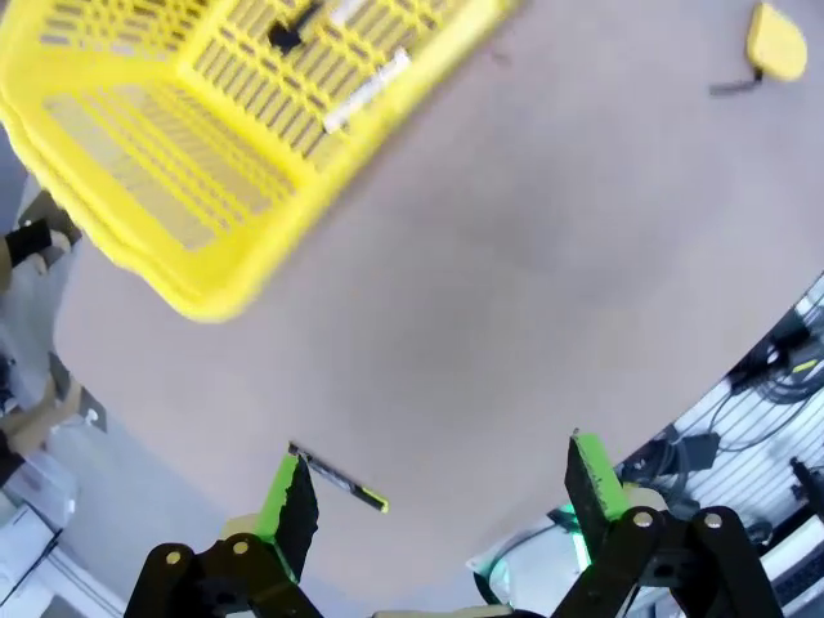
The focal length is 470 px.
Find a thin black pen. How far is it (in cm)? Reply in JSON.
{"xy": [336, 477], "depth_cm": 48.9}
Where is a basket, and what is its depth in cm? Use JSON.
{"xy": [195, 168], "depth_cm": 28.1}
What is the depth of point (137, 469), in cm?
192.7
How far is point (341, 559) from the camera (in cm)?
55.0
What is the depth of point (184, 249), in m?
0.233
